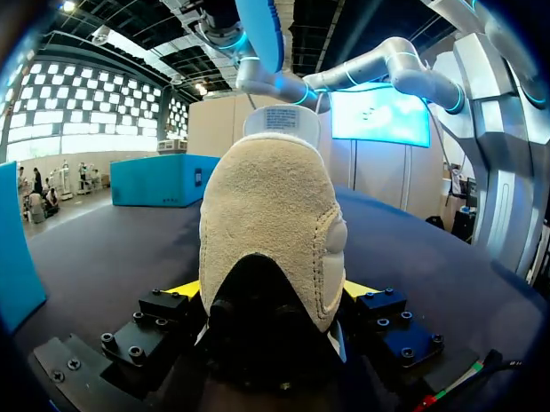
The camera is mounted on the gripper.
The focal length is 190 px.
The nearer to the camera, of pixel <130, 215> and pixel <329, 227>, is pixel <329, 227>.
The range from the camera to pixel <351, 256> is 22.7 centimetres.
Measured from the camera, pixel <413, 131> is 131.9 centimetres away.
Pixel <221, 80> lies at roughly 572.6 centimetres from the camera.
Pixel <354, 275> has a depth from the camera of 18.2 centimetres.
Along the camera's viewing axis, pixel <194, 78> is 528.3 centimetres out.
The real-world distance between pixel <354, 275> and pixel <194, 78> is approximately 763.4 centimetres.
